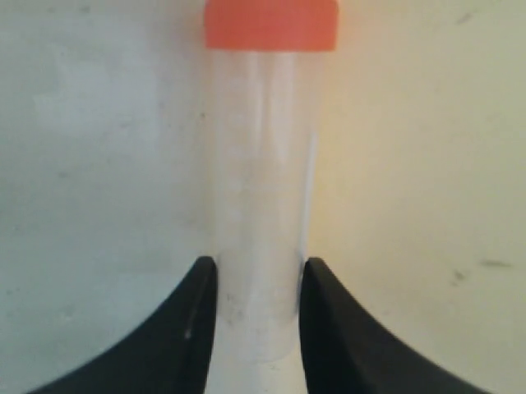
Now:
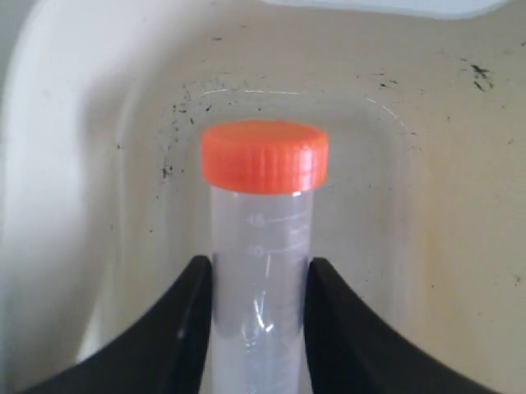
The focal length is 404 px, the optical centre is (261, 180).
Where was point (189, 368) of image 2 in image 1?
on the gripper
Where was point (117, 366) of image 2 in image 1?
on the gripper
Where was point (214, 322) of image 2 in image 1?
moved
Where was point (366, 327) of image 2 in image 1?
on the gripper
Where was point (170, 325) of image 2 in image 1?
on the gripper
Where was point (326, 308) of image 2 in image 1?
on the gripper
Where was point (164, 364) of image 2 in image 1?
on the gripper
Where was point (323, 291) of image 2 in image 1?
on the gripper
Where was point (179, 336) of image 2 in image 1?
on the gripper
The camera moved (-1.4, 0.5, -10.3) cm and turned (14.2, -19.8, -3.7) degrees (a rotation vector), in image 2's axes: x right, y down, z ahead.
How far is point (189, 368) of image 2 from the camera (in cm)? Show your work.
Match in image 1: it moves with the camera, so can't triangulate
Depth by eye ≈ 7.9 cm
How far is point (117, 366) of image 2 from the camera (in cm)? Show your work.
Match in image 1: it moves with the camera, so can't triangulate
Depth by eye ≈ 6.5 cm
